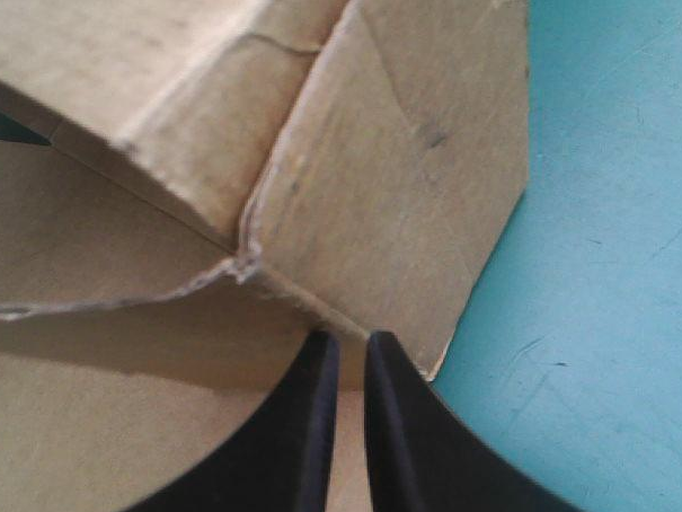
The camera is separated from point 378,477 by 9.5 cm.
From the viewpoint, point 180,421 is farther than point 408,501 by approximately 21.2 cm.
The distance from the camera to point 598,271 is 24.1 cm.
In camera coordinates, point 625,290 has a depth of 23.6 cm.
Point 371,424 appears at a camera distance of 10.5 cm.
